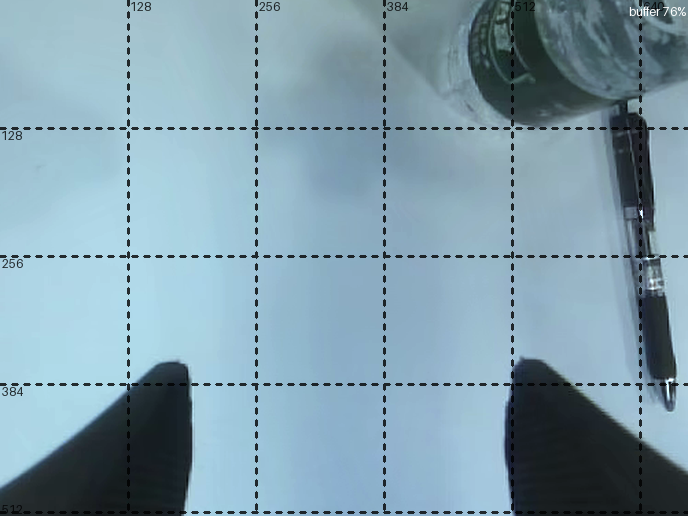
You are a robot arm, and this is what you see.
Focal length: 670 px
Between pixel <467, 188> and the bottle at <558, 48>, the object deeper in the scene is pixel <467, 188>.
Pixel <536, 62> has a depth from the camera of 0.23 metres.
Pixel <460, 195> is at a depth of 0.30 metres.
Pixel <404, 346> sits 0.29 metres from the camera.
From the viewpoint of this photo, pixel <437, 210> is 0.29 metres away.
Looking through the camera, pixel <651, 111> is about 0.32 metres away.
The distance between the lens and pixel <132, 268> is 0.26 metres.
